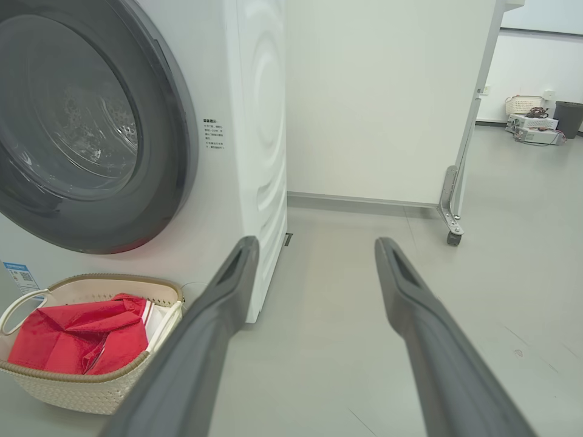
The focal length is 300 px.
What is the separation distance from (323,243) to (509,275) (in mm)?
570

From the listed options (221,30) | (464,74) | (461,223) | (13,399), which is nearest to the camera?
(221,30)

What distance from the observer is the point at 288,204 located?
132.3 centimetres

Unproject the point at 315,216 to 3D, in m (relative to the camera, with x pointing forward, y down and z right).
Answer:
(1.208, -0.005, 0.096)

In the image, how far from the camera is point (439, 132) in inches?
38.53

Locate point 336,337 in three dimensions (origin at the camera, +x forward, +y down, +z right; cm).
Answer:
(65.4, 27.0, 10.0)

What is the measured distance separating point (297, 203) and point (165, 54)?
36.96 inches

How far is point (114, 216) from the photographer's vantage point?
542 millimetres

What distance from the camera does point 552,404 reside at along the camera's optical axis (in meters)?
0.483

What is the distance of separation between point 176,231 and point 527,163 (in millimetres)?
2233

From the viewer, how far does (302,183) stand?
1.168 metres

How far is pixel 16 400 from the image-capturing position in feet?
1.720

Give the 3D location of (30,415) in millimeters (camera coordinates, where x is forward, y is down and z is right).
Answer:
(502, 350, -466)

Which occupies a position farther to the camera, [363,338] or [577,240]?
[577,240]

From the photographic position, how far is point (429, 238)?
1037 mm

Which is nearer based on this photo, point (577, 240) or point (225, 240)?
point (225, 240)

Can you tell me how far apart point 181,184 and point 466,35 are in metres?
0.901

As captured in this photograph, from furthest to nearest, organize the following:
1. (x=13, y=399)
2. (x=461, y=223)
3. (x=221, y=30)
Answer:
(x=461, y=223), (x=13, y=399), (x=221, y=30)

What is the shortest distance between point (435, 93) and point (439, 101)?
0.098ft

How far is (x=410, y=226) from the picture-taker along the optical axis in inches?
44.12

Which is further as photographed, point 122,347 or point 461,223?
point 461,223

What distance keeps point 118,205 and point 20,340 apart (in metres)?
0.281

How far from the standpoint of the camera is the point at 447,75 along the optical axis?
35.63 inches
